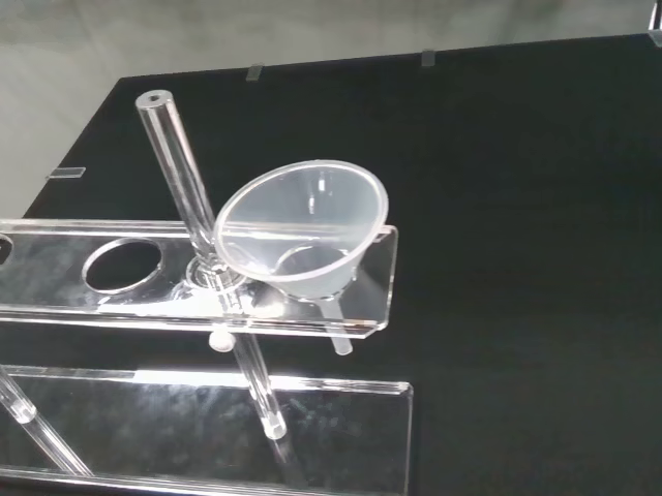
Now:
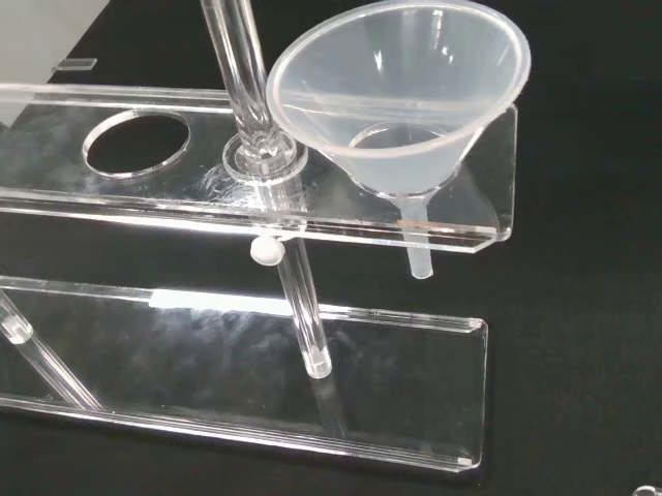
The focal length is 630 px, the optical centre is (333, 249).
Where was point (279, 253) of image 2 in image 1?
[231, 343]
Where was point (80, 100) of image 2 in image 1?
[79, 231]
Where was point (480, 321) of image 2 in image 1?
[407, 384]
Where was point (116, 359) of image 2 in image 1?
[106, 432]
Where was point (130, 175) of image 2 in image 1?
[119, 291]
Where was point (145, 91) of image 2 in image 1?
[129, 223]
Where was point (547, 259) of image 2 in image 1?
[462, 329]
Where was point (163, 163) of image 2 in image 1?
[143, 281]
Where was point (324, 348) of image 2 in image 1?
[278, 414]
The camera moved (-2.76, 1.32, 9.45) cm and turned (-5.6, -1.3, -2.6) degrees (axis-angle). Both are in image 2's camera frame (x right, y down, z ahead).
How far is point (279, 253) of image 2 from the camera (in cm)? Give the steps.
Match in image 1: (231, 343)
Lens distortion: small
With the camera's turn undone = (231, 343) rotated by (5.6, 1.3, 2.6) degrees = (244, 276)
Disparity in x = 244 - 279 = -35 px
Pixels from centre = 244 - 333 = -89 px
Depth = (focal length × move right - pixels from centre × move ahead) / disparity = (630 × (-2.76) - (-89) × 9.45) / (-35) = (-1738.8 - (-841.05)) / (-35) = -897.75 / (-35) = 25.6 cm
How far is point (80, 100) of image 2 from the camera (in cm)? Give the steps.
Match in image 1: (79, 231)
Lens distortion: small
With the camera's turn undone = (79, 231) rotated by (5.6, 1.3, 2.6) degrees = (96, 158)
Disparity in y = 158 - 100 = 58 px
Pixels from centre = 158 - 249 = -91 px
Depth = (focal length × move down - pixels from centre × move ahead) / disparity = (630 × 1.32 - (-91) × 9.45) / 58 = (831.6 - (-859.95)) / 58 = 1691.55 / 58 = 29.2 cm
